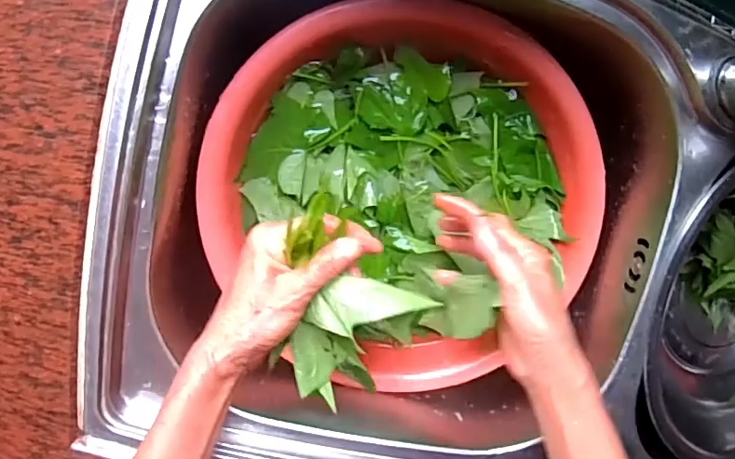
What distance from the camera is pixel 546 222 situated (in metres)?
0.490

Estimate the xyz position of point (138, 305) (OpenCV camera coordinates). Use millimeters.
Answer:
(-160, 51, 377)

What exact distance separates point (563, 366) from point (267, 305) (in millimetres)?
192

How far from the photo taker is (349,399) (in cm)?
48.0

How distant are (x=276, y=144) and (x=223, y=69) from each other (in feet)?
0.284

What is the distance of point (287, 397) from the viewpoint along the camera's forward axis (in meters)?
0.446

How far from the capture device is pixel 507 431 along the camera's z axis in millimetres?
451

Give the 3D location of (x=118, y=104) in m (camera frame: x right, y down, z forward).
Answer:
(-0.155, -0.080, 0.329)

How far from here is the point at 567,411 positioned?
348mm

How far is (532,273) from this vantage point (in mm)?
360

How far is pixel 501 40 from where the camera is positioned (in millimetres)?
449

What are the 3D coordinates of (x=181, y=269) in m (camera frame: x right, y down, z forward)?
(-0.148, 0.030, 0.439)

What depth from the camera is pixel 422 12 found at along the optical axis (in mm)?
441

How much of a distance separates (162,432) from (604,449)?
281mm

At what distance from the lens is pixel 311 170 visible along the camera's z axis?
488 mm

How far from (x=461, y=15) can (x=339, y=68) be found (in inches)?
4.29
